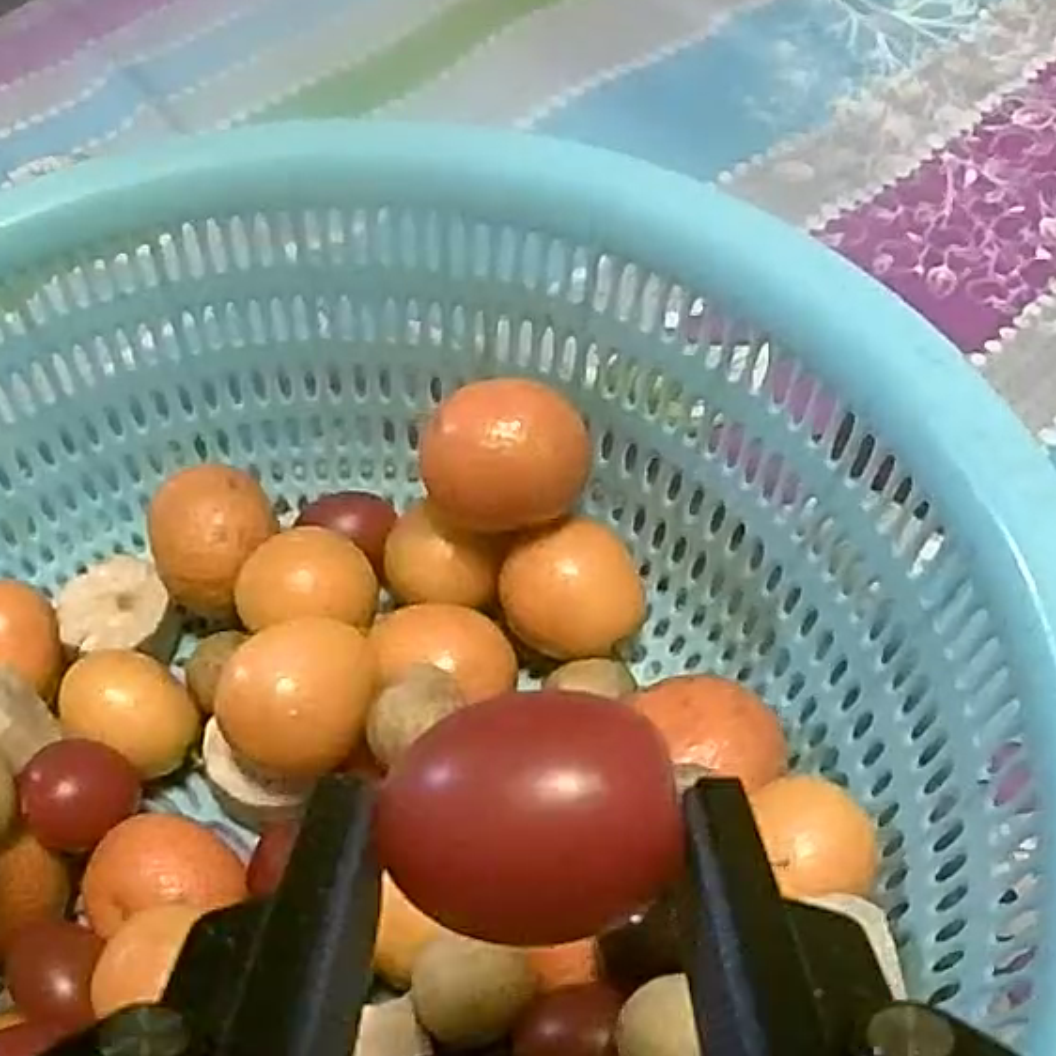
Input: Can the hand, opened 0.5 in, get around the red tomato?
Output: no
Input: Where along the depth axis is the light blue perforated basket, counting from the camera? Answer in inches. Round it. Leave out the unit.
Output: 8
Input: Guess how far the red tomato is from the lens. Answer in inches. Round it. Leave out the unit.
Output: 4
